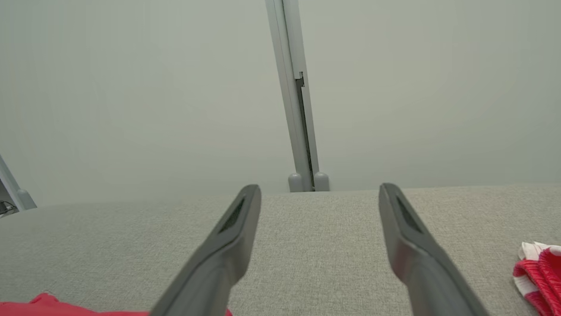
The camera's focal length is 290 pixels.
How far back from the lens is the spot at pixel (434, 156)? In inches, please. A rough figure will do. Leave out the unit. 27
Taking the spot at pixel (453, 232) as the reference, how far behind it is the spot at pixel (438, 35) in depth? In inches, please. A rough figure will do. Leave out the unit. 11
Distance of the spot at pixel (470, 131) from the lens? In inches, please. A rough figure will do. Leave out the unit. 25
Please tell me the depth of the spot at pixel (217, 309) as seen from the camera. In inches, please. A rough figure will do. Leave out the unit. 3
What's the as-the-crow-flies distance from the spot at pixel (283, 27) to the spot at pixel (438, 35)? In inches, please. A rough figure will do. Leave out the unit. 13
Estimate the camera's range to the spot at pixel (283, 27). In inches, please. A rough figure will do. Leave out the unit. 26
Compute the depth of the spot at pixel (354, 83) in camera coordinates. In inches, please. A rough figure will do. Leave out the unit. 26
